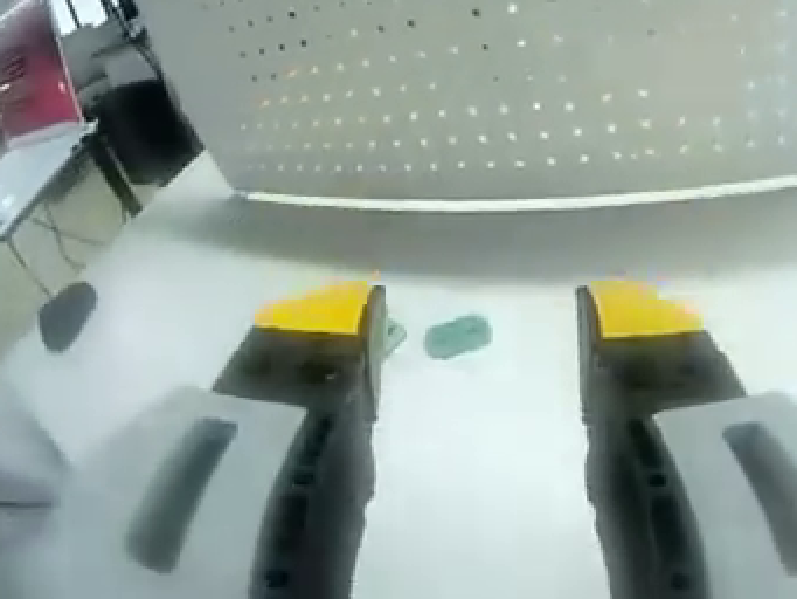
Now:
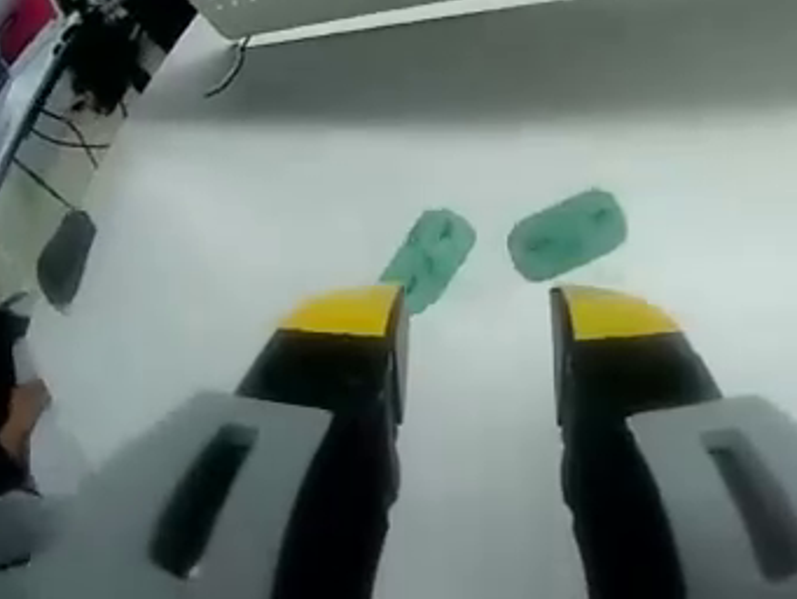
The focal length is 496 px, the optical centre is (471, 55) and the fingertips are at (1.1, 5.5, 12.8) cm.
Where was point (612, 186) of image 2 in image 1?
[486, 314]
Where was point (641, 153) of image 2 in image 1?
[513, 299]
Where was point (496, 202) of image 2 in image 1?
[417, 316]
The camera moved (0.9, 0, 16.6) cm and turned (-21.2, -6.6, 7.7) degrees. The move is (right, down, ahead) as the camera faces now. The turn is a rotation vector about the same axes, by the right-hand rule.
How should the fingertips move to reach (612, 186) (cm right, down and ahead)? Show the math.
In image 1: (486, 314)
Lens distortion: too large to triangulate
Estimated depth ≈ 18.3 cm
Right of the camera ≈ 5.5 cm
Down from the camera ≈ 5.1 cm
From the fingertips = (right, down, depth) - fingertips = (5.5, 5.1, 18.3) - (1.1, 5.5, 12.8) = (4.4, -0.4, 5.5) cm
Between the fingers? no
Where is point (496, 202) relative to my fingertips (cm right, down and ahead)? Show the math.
In image 1: (417, 316)
Lens distortion: too large to triangulate
Estimated depth ≈ 20.2 cm
Right of the camera ≈ 1.0 cm
Down from the camera ≈ 6.2 cm
From the fingertips = (right, down, depth) - fingertips = (1.0, 6.2, 20.2) - (1.1, 5.5, 12.8) = (-0.1, 0.7, 7.4) cm
Between the fingers? no
